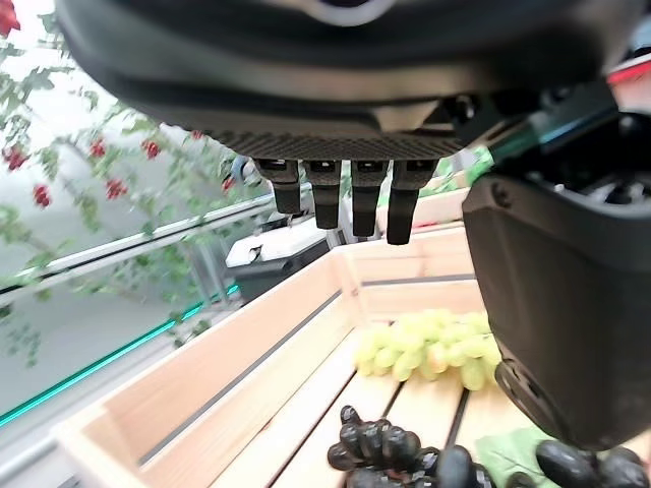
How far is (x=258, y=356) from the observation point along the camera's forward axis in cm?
34.1

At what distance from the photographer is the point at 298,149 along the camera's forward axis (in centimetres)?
7.0

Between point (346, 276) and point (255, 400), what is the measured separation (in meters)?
0.210

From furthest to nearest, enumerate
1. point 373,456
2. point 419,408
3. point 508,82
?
point 419,408, point 373,456, point 508,82

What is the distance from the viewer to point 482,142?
59 mm

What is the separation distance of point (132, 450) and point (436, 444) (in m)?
0.235

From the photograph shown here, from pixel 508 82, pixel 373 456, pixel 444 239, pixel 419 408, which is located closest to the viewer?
pixel 508 82

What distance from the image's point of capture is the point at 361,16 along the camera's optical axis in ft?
0.135

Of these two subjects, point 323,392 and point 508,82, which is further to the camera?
point 323,392

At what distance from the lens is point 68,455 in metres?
0.192

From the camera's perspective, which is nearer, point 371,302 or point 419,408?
point 419,408

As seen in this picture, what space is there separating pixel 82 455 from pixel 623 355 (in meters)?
0.260

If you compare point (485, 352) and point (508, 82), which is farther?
point (485, 352)

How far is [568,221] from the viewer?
5.3 cm

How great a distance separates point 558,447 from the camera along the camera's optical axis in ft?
0.576

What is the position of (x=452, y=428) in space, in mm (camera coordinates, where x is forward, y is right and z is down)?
(249, 90, 141)

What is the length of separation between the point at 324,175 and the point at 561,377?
11.1 centimetres

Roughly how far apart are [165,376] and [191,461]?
0.256 ft

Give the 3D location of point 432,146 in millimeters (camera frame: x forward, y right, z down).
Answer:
(64, 19, -22)

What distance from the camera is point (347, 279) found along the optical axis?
468mm

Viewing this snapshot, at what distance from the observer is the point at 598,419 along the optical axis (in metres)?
0.067

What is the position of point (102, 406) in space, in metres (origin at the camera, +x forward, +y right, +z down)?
(0.228, -0.177, 0.113)

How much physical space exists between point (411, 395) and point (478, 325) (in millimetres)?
94
